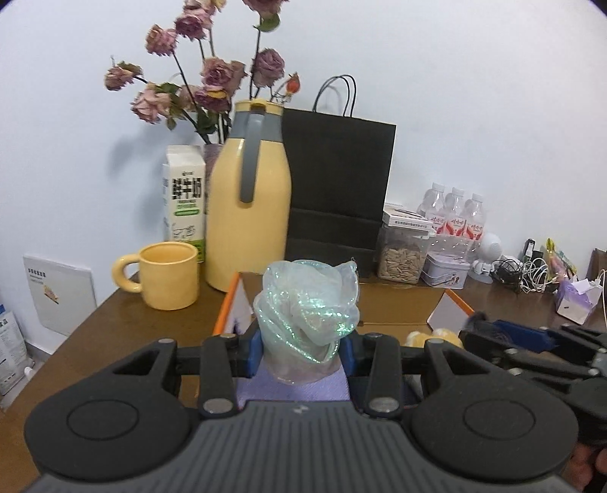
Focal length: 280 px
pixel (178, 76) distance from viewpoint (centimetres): 55.3
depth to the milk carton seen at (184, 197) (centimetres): 49.4
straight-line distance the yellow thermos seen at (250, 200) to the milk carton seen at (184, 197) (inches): 7.0
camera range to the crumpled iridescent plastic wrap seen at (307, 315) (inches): 4.7
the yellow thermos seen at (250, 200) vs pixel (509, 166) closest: yellow thermos seen at (250, 200)
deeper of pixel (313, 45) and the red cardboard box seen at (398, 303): pixel (313, 45)
